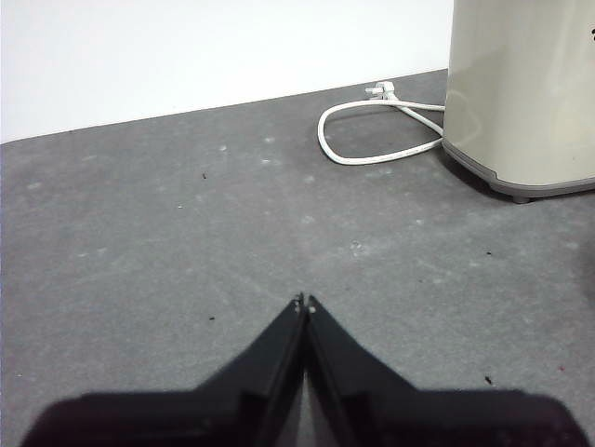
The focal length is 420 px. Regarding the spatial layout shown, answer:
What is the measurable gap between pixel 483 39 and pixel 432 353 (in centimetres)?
26.1

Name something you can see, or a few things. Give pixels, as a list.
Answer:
- cord (369, 159)

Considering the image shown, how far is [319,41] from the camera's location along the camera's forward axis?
0.733 metres

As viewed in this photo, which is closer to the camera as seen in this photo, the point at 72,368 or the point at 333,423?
the point at 333,423

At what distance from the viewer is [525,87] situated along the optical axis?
332mm

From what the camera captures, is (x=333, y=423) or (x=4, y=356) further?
(x=4, y=356)

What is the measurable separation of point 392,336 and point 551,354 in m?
0.093

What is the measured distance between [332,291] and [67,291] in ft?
0.718

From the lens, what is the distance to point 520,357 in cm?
25.3

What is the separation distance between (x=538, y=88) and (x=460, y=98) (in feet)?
0.296

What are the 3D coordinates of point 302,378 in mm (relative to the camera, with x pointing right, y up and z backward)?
(0, -42, -115)

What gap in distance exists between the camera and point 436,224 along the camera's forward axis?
1.234 ft

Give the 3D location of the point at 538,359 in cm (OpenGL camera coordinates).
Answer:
(13.8, -8.0, -25.0)

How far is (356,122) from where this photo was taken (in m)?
0.613

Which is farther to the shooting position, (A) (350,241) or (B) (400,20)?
(B) (400,20)

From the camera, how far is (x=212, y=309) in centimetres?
31.4

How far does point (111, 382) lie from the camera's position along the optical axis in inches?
10.57

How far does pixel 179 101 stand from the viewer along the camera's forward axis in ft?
2.387
